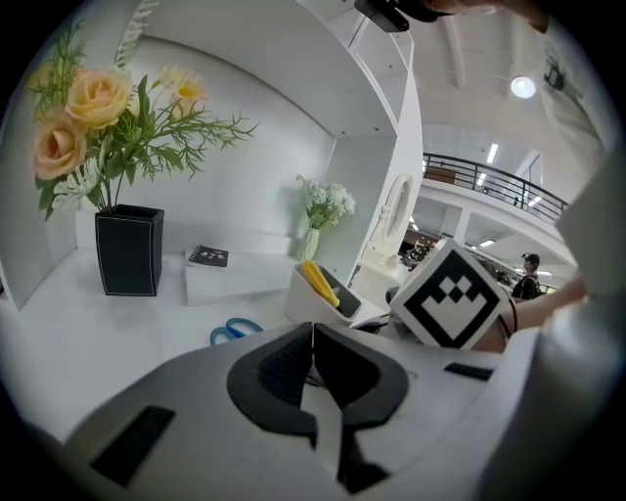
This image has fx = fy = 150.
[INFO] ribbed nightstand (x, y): No ribbed nightstand visible.
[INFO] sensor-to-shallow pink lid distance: Not in view.
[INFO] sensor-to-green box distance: Can't see any green box.
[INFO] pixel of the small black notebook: (207, 255)
